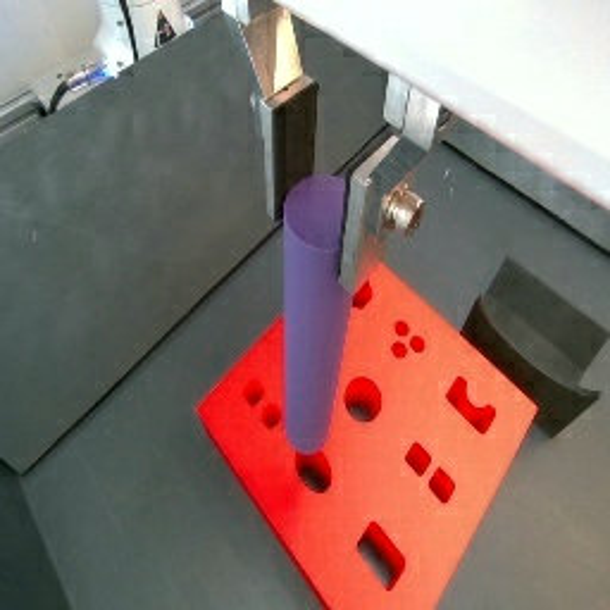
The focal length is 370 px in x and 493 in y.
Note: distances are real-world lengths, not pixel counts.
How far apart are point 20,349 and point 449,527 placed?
1.366 feet

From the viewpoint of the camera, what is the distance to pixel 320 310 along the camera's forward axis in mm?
168

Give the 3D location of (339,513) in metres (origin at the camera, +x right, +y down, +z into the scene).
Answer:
(0.035, 0.129, 0.311)

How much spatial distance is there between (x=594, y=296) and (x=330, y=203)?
468mm

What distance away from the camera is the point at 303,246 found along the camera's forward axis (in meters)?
0.14

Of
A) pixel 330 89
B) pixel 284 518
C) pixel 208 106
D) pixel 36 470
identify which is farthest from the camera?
pixel 330 89

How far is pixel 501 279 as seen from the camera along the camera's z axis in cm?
44.3

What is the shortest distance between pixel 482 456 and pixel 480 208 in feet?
0.97

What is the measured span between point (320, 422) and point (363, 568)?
0.11 m

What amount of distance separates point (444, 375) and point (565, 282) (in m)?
0.23

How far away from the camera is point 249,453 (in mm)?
333

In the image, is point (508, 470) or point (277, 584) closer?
point (277, 584)

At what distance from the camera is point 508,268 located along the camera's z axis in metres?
0.43

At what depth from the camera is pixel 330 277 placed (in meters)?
0.15

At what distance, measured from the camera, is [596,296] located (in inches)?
18.01

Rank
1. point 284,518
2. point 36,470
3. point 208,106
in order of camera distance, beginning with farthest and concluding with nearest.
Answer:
point 208,106
point 36,470
point 284,518

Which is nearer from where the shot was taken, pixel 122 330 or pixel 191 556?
pixel 191 556

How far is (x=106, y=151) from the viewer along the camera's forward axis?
395 millimetres

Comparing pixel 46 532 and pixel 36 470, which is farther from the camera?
pixel 36 470

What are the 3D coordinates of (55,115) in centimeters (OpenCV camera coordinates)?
(-24.5, -14.6, 37.3)

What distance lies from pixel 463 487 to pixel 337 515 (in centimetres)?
11.1

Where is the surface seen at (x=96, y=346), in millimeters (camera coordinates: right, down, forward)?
(-216, 31, 398)

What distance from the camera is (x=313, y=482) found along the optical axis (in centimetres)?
36.9
